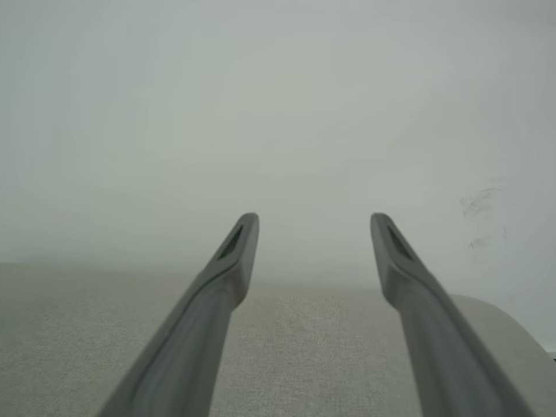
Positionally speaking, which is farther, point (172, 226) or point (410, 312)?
point (172, 226)

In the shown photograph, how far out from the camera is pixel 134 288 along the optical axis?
1.564 feet

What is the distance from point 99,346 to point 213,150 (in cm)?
38.1

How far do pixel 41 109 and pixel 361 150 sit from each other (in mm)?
666

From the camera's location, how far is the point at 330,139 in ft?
1.83

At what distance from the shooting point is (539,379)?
29.4 centimetres

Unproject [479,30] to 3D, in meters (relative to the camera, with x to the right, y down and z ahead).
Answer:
(0.357, -0.319, 0.455)

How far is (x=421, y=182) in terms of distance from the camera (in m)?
0.56

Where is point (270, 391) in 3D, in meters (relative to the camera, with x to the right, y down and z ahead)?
(-0.008, 0.187, 0.293)

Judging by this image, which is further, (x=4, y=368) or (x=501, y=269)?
(x=501, y=269)

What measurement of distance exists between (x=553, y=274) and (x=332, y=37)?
717mm

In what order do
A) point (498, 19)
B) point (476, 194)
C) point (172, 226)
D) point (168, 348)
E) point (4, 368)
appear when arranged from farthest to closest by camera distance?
1. point (172, 226)
2. point (476, 194)
3. point (498, 19)
4. point (4, 368)
5. point (168, 348)

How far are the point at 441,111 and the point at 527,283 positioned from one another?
1.516ft

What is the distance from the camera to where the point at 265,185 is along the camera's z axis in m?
0.61

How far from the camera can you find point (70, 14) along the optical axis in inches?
21.78

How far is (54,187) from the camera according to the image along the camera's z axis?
0.68 m

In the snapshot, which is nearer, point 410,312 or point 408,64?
point 410,312

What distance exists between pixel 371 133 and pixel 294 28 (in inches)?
9.36

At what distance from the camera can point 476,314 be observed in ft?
1.36

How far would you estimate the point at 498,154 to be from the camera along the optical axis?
0.52m

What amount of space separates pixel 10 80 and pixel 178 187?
0.40 meters

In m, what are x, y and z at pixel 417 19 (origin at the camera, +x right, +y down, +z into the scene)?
(0.247, -0.336, 0.467)

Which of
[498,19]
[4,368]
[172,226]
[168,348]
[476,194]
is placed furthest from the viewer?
[172,226]
